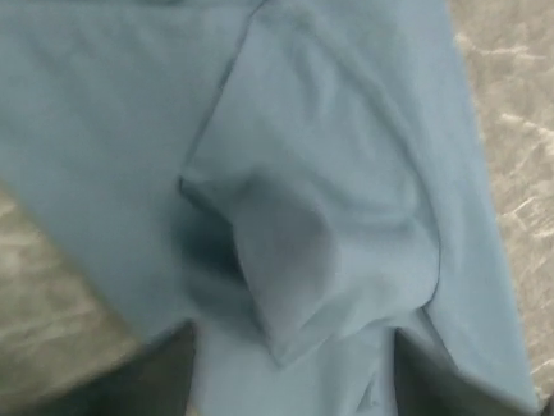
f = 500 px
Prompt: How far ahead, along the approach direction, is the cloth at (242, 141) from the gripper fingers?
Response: About 14.1 cm, forward only.

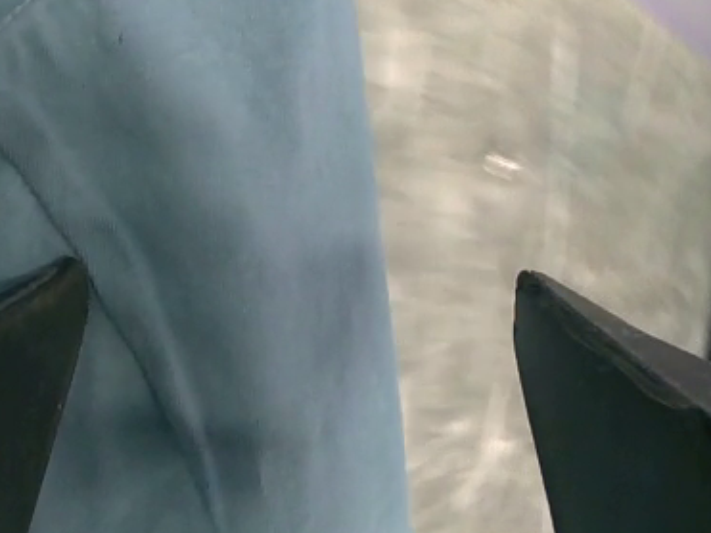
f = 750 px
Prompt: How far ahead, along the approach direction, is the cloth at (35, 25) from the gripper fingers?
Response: About 3.6 cm, forward only.

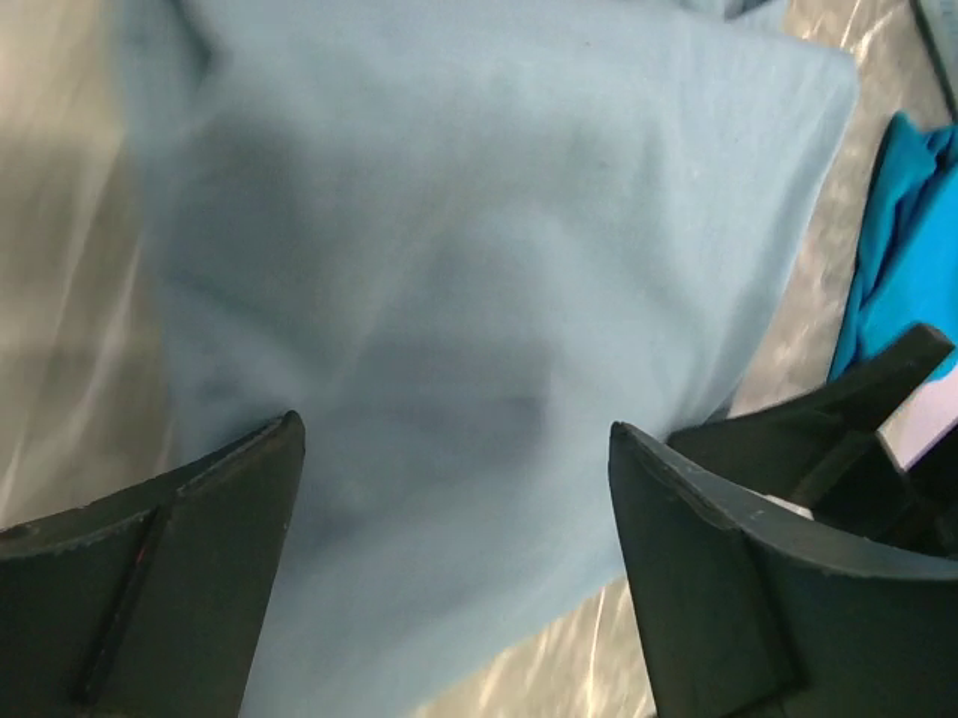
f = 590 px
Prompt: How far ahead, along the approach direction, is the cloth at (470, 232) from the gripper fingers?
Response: About 7.1 cm, forward only.

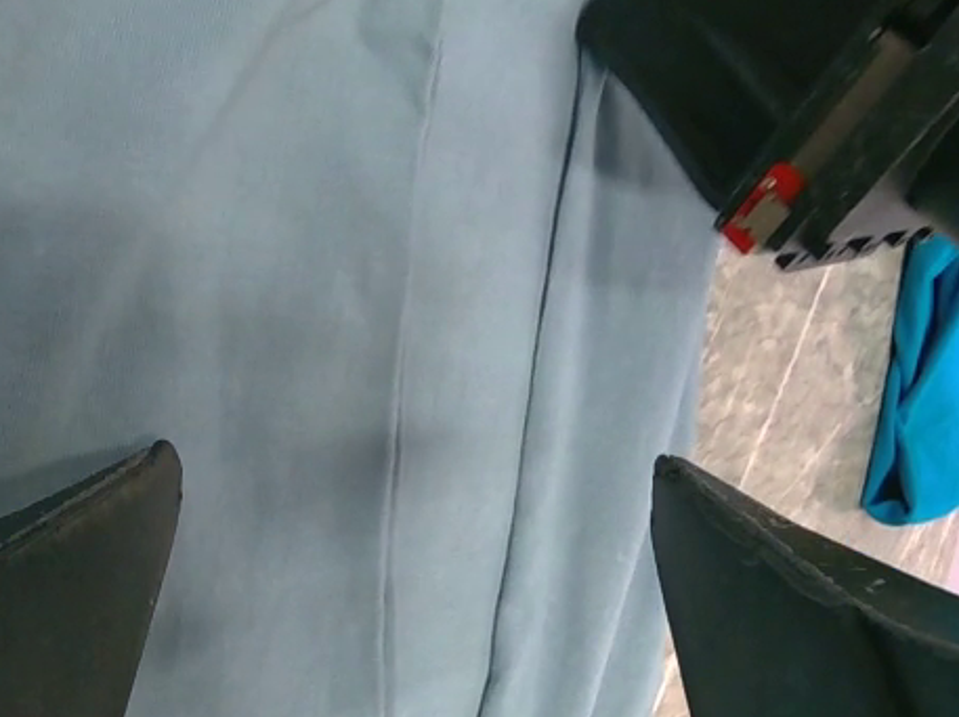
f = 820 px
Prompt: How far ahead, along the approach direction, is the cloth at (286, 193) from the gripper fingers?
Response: About 5.6 cm, forward only.

